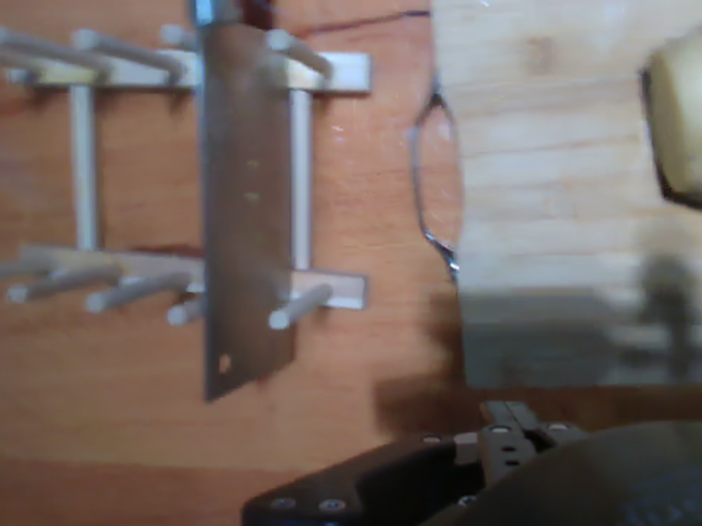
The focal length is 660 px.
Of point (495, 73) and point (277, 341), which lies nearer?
point (495, 73)

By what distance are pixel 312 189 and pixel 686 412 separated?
24.8 centimetres

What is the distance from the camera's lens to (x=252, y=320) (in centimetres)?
34.6

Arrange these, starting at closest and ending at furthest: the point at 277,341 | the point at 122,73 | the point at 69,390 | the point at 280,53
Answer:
1. the point at 280,53
2. the point at 277,341
3. the point at 122,73
4. the point at 69,390

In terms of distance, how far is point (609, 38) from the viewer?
13.40 inches

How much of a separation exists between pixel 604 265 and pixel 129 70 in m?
0.295

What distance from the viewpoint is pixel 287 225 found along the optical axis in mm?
379

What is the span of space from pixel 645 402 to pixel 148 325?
300 millimetres

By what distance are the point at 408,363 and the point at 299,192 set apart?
12.0 centimetres

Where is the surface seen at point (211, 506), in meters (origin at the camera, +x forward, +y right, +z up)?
(0.426, -0.088, -0.154)

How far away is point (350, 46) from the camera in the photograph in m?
0.380

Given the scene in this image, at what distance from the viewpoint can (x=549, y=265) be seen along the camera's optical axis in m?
0.360

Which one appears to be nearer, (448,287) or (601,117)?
(601,117)

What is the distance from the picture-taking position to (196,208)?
16.01 inches

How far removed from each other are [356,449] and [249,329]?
0.380 ft

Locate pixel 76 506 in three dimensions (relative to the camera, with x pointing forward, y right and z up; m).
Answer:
(0.441, -0.177, -0.158)

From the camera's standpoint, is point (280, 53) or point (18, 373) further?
point (18, 373)

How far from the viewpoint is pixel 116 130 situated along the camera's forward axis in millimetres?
410

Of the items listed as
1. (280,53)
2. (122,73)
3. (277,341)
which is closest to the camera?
(280,53)

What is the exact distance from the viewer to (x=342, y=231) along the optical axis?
1.290ft

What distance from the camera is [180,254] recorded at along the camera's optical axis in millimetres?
411

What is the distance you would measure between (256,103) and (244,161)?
3.1 centimetres

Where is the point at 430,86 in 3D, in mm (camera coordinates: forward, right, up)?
(375, 45, 100)
